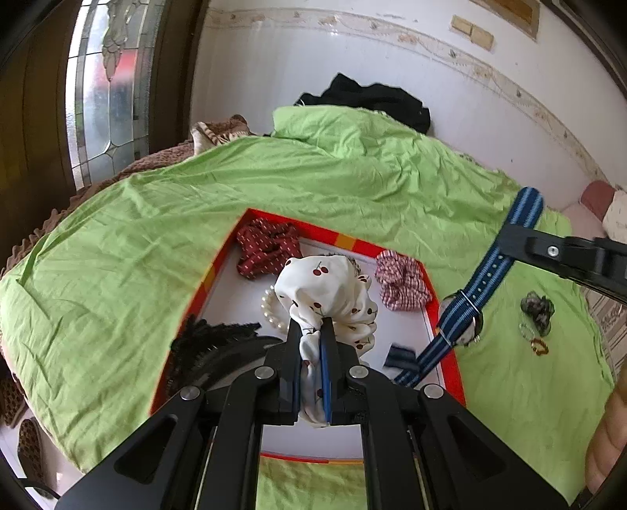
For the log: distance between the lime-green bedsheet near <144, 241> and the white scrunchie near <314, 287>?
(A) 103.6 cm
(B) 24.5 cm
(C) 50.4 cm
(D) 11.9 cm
(B)
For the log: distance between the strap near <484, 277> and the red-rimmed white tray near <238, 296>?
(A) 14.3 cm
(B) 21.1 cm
(B)
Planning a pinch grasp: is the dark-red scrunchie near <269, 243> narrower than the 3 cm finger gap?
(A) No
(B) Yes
(A)
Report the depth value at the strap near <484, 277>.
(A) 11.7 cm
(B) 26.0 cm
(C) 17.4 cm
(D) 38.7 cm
(A)
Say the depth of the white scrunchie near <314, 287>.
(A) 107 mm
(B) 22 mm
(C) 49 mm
(A)
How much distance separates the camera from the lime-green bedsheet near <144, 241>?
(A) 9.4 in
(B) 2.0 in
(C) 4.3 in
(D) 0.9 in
(A)
